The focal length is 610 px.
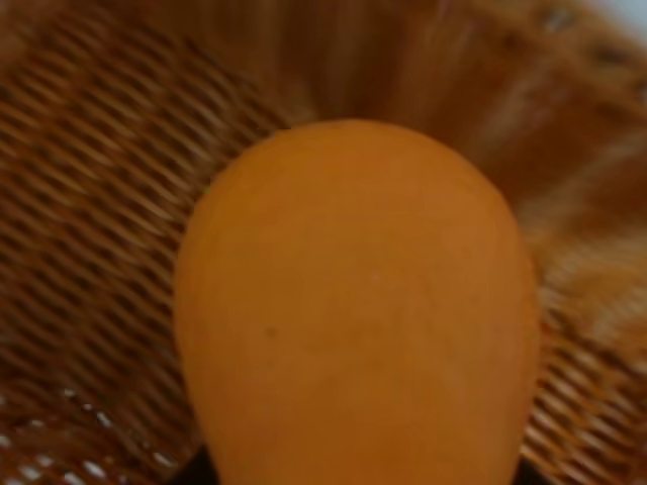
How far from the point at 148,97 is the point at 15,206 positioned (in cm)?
5.7

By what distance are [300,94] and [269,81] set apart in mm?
12

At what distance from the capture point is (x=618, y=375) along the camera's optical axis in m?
0.21

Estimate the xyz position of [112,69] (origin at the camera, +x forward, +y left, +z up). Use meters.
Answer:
(0.206, 0.071, 0.058)

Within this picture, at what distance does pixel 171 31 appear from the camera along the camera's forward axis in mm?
204

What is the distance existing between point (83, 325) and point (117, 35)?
97 millimetres

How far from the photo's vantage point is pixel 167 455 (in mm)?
206

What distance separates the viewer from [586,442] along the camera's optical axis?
0.678 feet

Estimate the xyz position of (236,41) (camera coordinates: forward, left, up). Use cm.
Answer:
(19.9, 2.9, 6.5)

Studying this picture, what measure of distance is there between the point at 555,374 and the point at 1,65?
21.0cm

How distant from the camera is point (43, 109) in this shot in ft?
0.68

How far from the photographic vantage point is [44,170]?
20.6 cm

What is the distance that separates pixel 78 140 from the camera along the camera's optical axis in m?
0.21

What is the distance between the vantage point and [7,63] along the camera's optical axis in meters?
0.21

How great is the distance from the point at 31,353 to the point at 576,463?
0.607ft

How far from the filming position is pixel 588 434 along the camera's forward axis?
0.21 m

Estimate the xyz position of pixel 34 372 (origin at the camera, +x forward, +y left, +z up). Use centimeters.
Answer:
(20.7, 9.7, -4.3)
